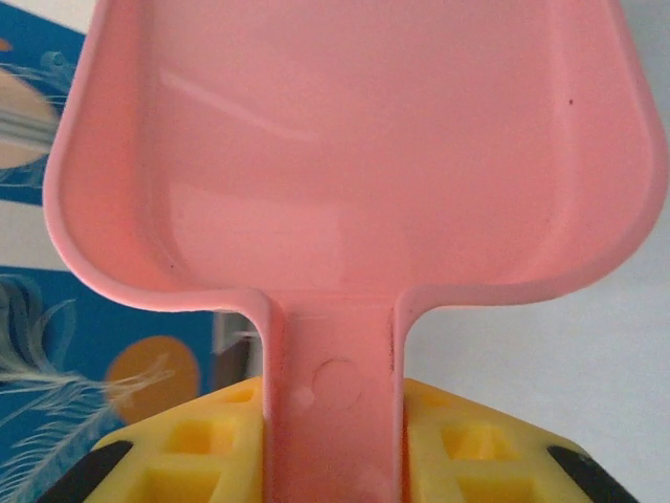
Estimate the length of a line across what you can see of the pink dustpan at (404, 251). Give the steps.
Actual size ≈ 11.1 cm
Endpoints: (59, 251), (633, 251)
Size in the image = 633 - 59 = 574 px
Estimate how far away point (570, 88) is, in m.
0.110
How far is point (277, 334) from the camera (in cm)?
7.4
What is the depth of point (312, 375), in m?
0.074
